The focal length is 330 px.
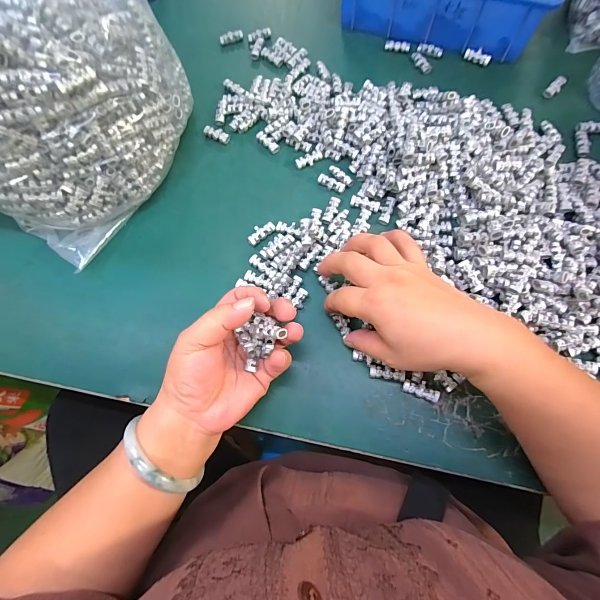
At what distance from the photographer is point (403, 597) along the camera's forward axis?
0.166 m

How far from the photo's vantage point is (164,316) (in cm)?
32.0

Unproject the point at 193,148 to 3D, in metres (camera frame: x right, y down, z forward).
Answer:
(-0.120, -0.170, 0.376)

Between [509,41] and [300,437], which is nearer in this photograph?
[300,437]

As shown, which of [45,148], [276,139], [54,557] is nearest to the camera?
[54,557]

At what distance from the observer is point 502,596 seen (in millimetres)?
167

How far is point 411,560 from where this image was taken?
0.606 ft

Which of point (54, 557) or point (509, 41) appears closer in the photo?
point (54, 557)

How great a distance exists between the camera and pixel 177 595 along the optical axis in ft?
0.567

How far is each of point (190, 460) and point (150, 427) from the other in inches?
1.45

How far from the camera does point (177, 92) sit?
35.5 centimetres

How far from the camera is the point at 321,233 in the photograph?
0.326 metres

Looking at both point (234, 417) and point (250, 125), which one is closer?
point (234, 417)

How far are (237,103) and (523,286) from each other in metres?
0.355

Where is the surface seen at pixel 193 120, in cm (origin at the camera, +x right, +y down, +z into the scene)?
(-12.3, -20.7, 38.6)

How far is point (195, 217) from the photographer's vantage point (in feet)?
1.145

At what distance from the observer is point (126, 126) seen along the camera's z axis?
29.8 cm

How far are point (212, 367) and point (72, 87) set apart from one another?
0.236m

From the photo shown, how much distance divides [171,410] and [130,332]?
12.3 centimetres

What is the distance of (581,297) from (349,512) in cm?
26.3

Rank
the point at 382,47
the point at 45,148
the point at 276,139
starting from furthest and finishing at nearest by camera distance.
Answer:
the point at 382,47 > the point at 276,139 > the point at 45,148

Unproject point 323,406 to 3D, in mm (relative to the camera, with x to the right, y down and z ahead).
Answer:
(21, 93, 291)

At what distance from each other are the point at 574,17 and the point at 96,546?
709 mm
